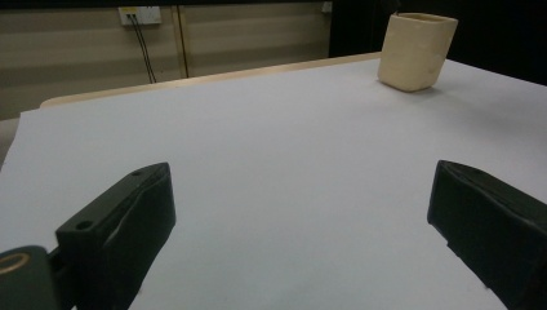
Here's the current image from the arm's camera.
viewer distance to the point at <307, 224>: 22.6 cm
viewer distance to the point at <145, 21>: 129.7 cm
viewer distance to the point at <292, 231>: 21.9 cm
viewer distance to the point at <75, 25>: 118.0 cm
viewer distance to the point at <428, 249>: 20.9 cm
viewer distance to the point at <186, 25>: 141.7 cm
true distance the point at <428, 249> to the point at <145, 21>: 147.7 cm
the point at <263, 40> distance from viewpoint: 167.1 cm
